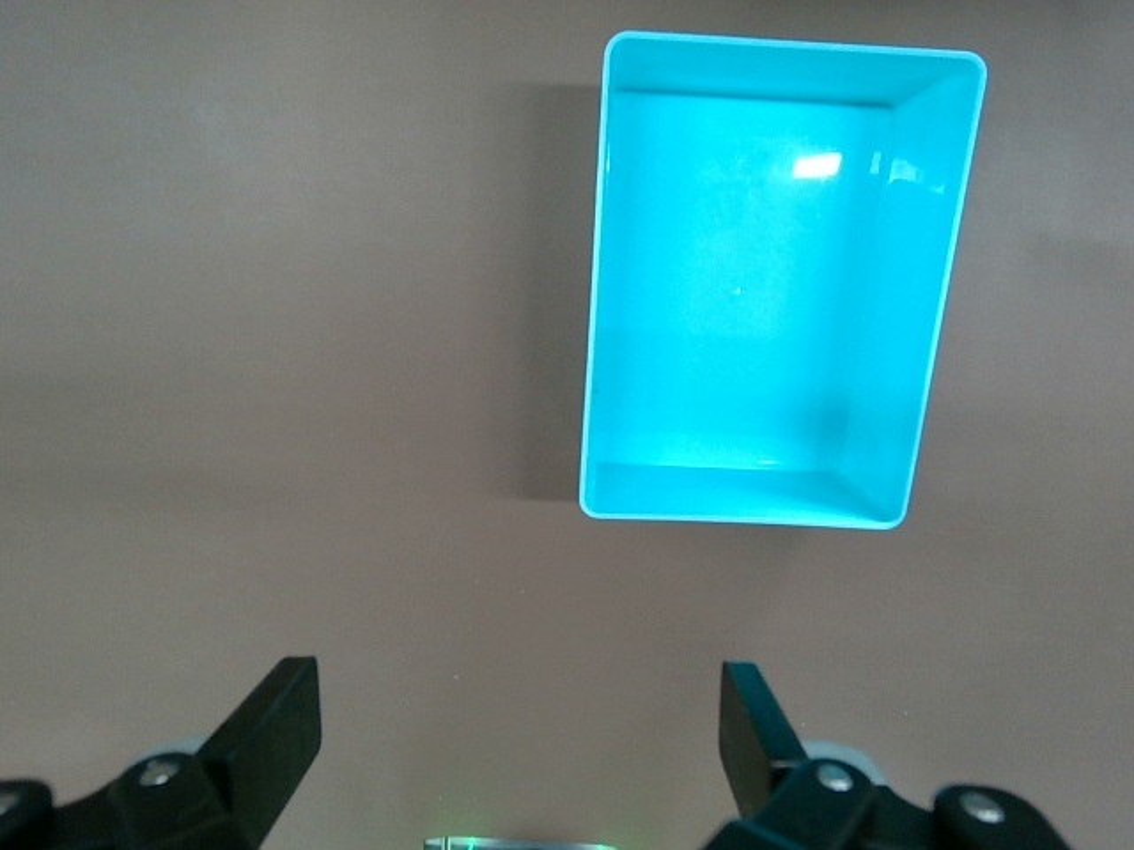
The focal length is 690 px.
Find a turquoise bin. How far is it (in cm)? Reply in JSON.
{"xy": [776, 204], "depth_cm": 54.1}
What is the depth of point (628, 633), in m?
0.635
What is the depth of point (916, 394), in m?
0.474
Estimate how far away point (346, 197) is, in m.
0.538
